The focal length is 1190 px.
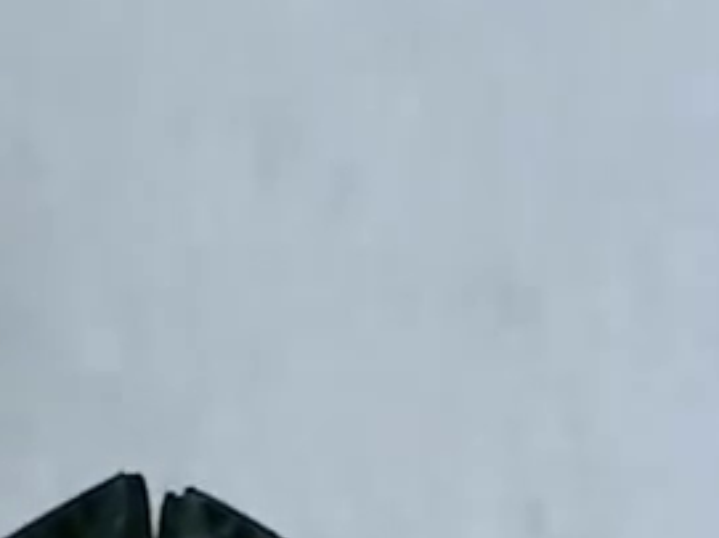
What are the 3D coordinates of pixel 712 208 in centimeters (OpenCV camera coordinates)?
(5.3, -0.9, 18.9)

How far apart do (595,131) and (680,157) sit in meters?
0.013

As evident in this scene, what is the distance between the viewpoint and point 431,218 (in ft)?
0.605

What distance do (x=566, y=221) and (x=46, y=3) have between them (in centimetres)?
8.4

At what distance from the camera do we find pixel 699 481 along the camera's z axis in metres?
0.189

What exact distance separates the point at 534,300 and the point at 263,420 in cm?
4.5

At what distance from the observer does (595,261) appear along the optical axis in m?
0.187

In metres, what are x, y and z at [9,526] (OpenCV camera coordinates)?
(-0.054, 0.040, 0.178)

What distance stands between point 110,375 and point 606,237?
0.078 m

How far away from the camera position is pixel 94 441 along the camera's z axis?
0.179m

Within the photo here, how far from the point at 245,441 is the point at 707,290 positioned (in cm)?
7.4

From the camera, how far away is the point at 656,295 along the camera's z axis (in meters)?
0.188

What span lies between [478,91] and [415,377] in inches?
1.73

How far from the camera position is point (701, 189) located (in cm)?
18.9

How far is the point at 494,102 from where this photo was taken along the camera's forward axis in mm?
185

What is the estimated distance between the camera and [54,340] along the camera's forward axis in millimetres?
178

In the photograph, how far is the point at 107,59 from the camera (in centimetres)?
17.9

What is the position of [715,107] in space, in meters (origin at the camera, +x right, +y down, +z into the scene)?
(0.053, -0.024, 0.189)
